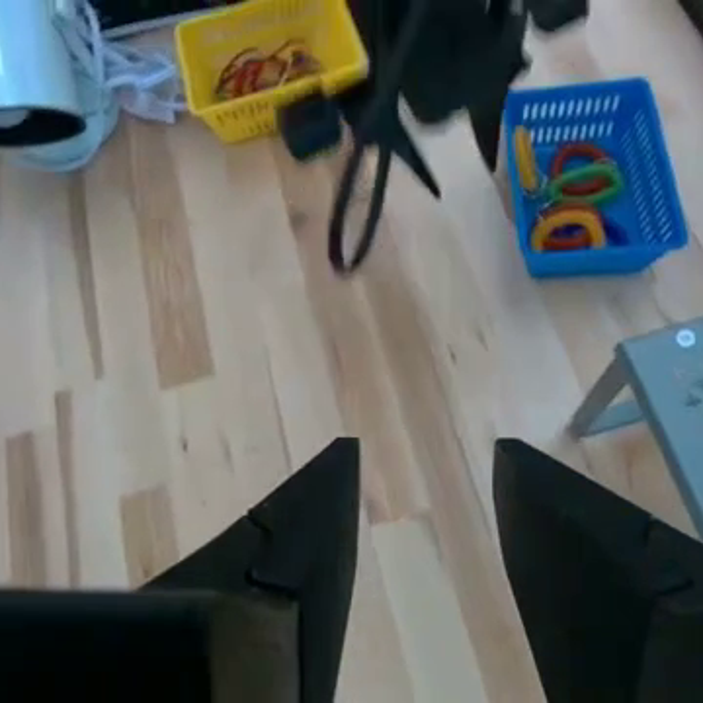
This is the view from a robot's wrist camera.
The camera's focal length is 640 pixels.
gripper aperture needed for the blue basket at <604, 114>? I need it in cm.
roughly 11.5 centimetres
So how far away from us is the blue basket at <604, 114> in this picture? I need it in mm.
512 millimetres or so.
